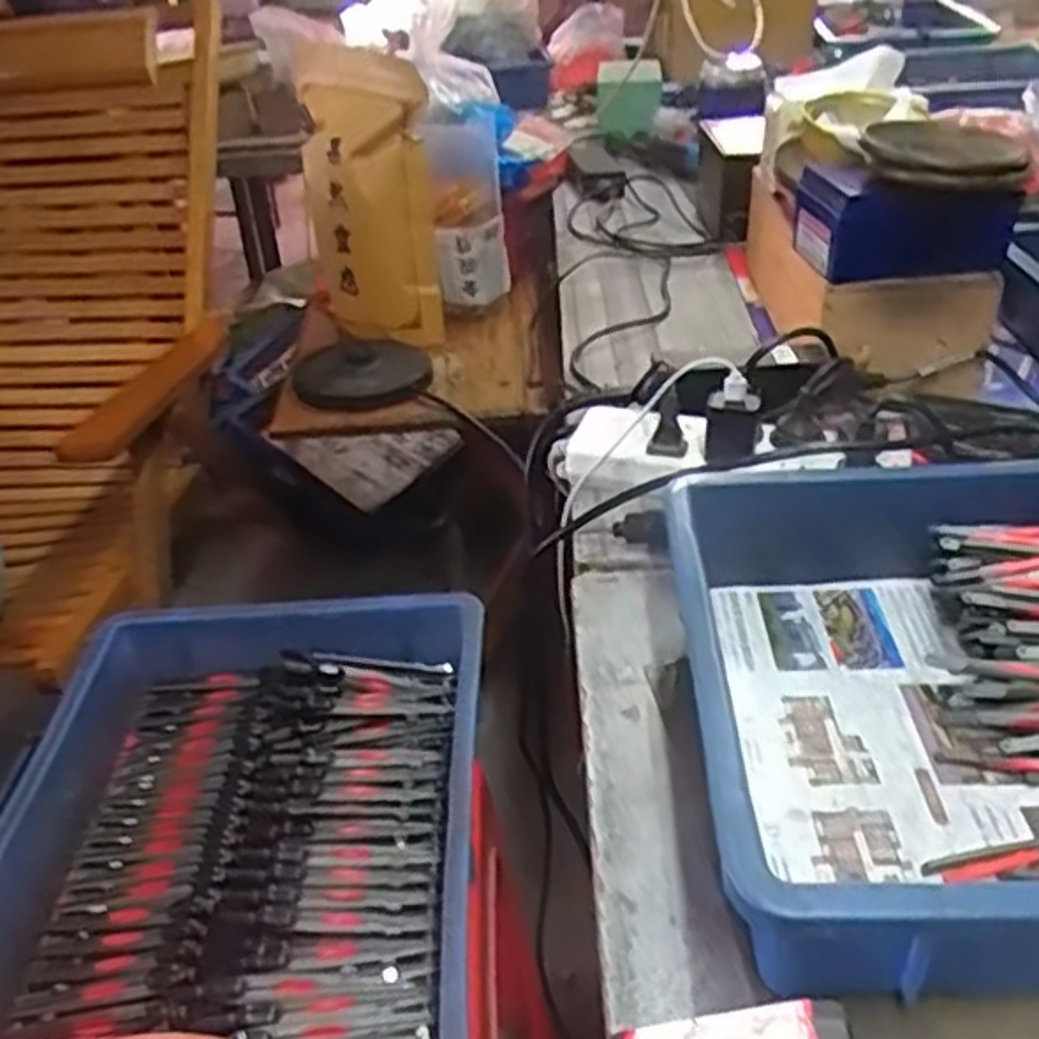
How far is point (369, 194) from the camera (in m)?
1.092
